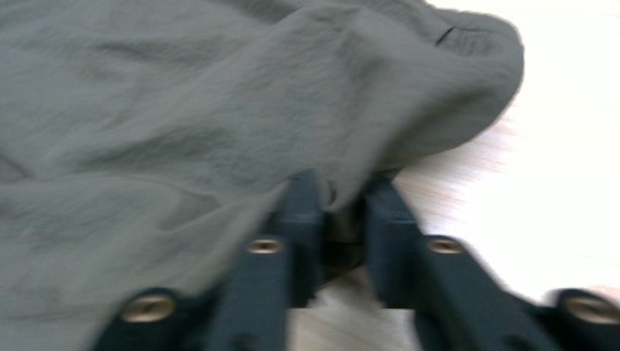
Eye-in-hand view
**Question:** Who is nearer to the camera, the spot at pixel (192, 29) or the spot at pixel (404, 303)?
A) the spot at pixel (404, 303)
B) the spot at pixel (192, 29)
**Answer:** A

**Question:** Who is nearer to the camera, the spot at pixel (604, 171) or the spot at pixel (388, 263)?
A) the spot at pixel (604, 171)
B) the spot at pixel (388, 263)
**Answer:** B

**Question:** Who is nearer to the camera, the spot at pixel (601, 38) or the spot at pixel (478, 240)?
A) the spot at pixel (478, 240)
B) the spot at pixel (601, 38)
**Answer:** A

